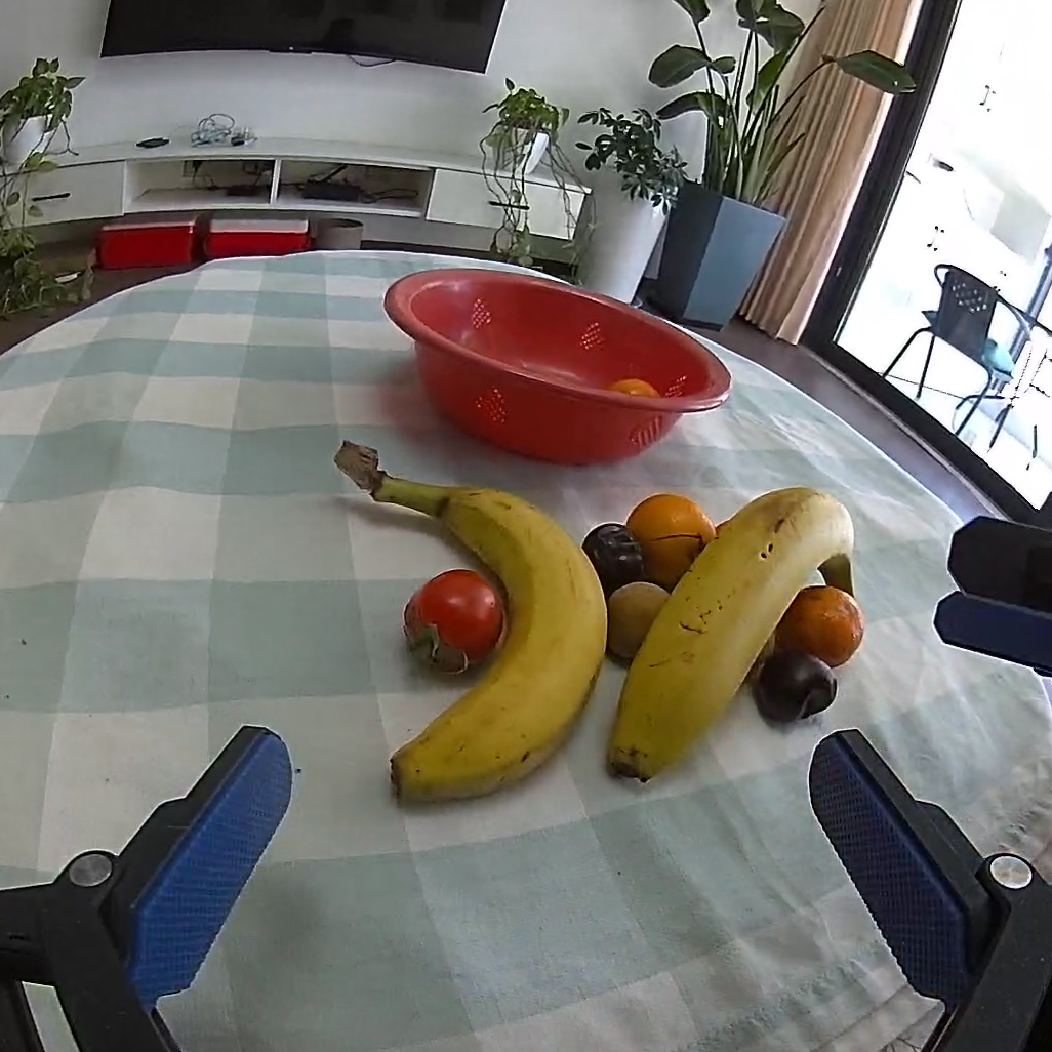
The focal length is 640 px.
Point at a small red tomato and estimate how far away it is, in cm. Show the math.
Position in the image: (456, 616)
Opposite edges: (418, 657), (490, 585)
Size in pixels = sqrt((490 - 418)**2 + (657 - 585)**2) = 102 px
Physical size ~ 3.3 cm
Distance = focal length * physical size / size in pixels = 640 * 3.3 / 102 = 20.7 cm
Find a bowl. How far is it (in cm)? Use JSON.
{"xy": [565, 339], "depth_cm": 41.9}
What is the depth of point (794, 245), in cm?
237.5
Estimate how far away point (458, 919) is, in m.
0.143
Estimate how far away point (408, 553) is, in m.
0.251
